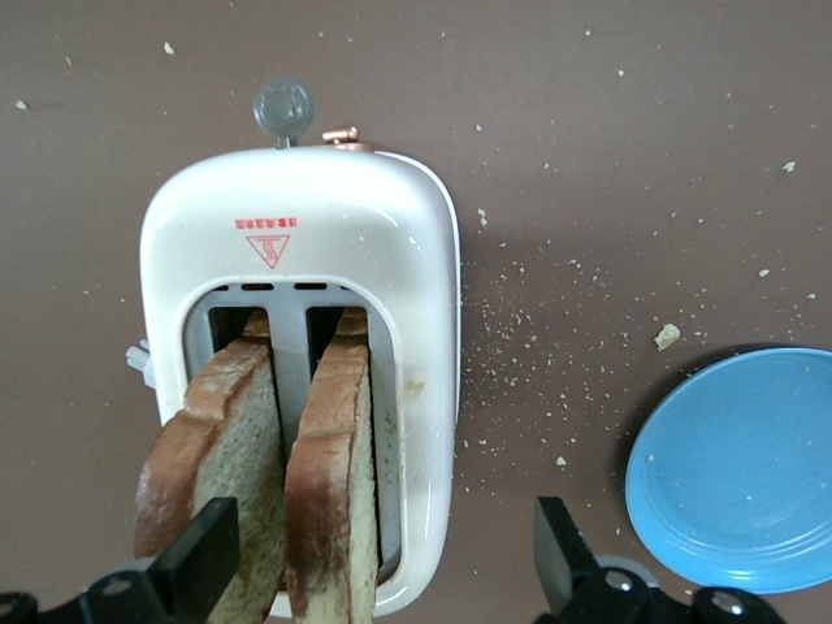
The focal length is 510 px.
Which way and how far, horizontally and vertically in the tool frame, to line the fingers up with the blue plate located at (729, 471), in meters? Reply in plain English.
The sideways and vertical offset from the gripper's axis to the blue plate located at (729, 471) is 0.242 m right and 0.071 m down.
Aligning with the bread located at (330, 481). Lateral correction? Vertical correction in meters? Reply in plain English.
The planar move that aligns the end effector with the bread located at (330, 481) is 0.016 m left and 0.015 m up.
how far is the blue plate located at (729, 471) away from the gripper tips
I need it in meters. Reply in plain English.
The distance from the fingertips to the blue plate is 0.324 m.
